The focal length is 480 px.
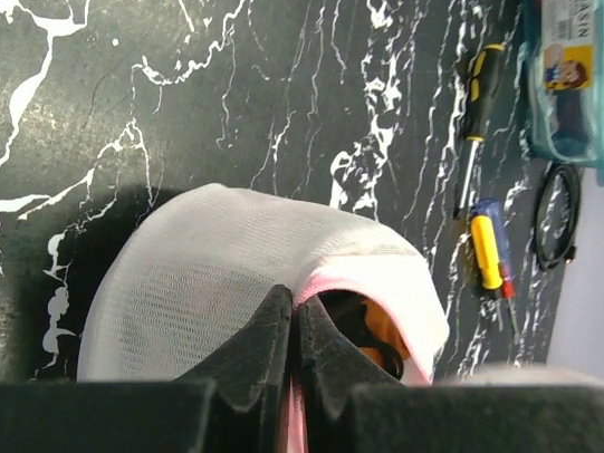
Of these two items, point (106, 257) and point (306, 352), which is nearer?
point (306, 352)

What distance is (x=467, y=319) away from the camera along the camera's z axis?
19.34 inches

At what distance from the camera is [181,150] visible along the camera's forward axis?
24.2cm

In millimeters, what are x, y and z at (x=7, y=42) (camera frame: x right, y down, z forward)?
(-113, -70, 185)

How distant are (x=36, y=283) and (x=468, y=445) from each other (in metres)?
0.21

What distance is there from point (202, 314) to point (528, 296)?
0.56m

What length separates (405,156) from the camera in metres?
0.38

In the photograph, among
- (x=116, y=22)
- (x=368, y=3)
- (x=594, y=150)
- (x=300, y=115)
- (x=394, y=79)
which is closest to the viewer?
(x=116, y=22)

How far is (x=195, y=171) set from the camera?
0.25 meters

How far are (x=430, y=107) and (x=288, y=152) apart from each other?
166 millimetres

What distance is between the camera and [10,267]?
19.3cm

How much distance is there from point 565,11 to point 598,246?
0.40 meters

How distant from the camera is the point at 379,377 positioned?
82 millimetres

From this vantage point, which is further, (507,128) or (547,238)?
(547,238)

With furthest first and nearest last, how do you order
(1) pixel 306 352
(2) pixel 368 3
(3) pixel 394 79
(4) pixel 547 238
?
(4) pixel 547 238 > (3) pixel 394 79 > (2) pixel 368 3 > (1) pixel 306 352

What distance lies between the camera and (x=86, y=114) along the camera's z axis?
8.21 inches

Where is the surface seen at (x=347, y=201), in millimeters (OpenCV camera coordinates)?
(32, -17, 338)

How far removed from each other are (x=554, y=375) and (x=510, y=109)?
43.3cm

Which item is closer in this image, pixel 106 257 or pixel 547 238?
pixel 106 257

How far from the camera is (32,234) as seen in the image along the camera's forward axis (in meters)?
0.20

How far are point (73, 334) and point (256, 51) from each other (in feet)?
0.57

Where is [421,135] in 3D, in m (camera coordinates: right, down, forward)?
(0.097, -0.074, 0.395)

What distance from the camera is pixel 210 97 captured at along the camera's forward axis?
0.25 meters
